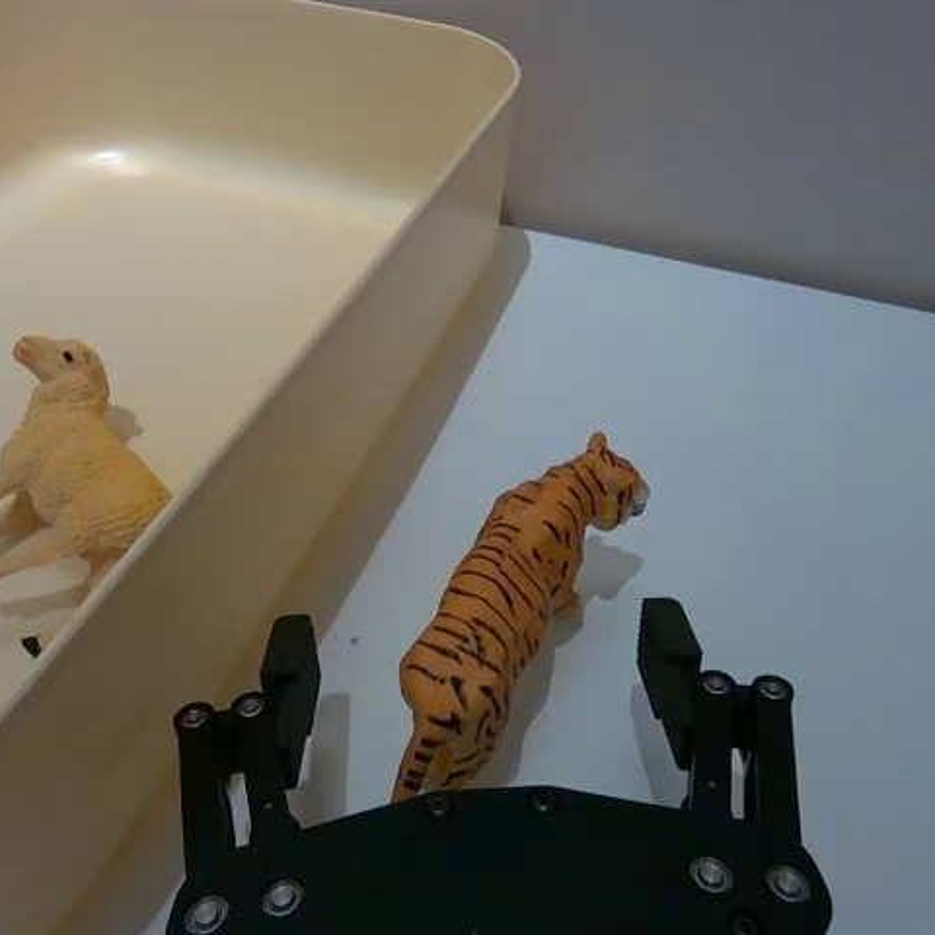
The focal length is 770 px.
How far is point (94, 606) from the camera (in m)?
0.124
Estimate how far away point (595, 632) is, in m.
0.217
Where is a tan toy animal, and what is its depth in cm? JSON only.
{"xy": [78, 482], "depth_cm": 20.8}
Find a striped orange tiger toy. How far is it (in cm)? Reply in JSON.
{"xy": [464, 667], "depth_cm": 14.9}
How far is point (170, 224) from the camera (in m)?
0.343
